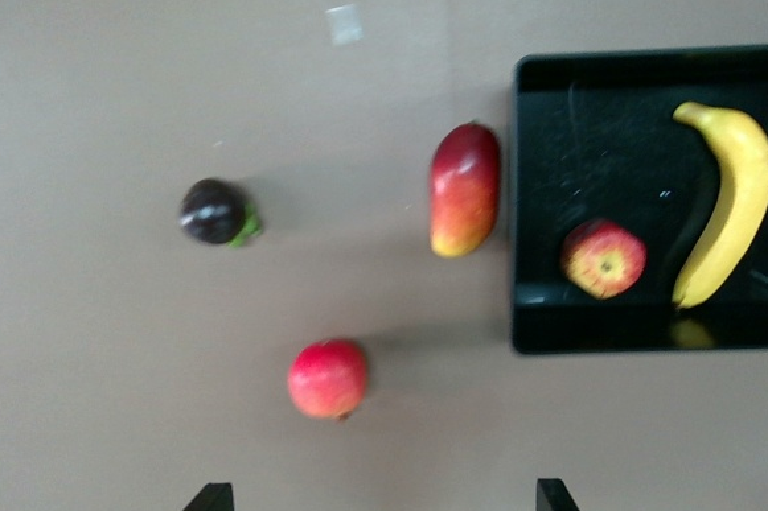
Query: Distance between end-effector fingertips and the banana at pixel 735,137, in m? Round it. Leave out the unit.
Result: 0.45
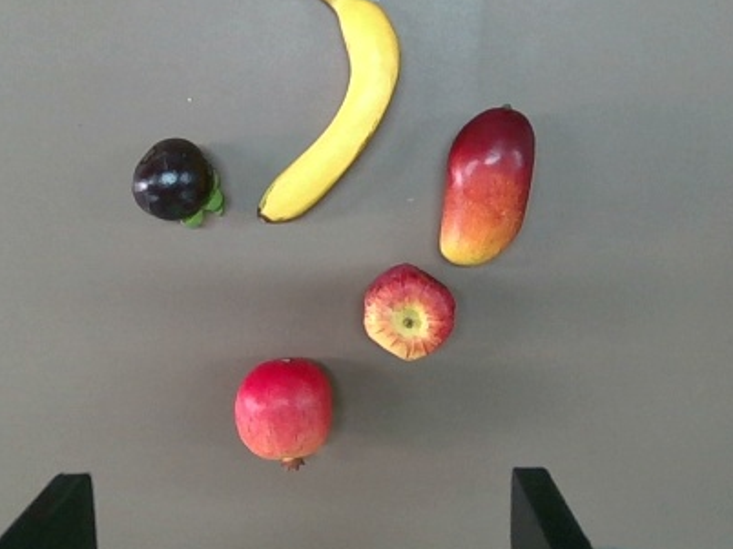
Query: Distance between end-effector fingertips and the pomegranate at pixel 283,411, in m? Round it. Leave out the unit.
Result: 0.37
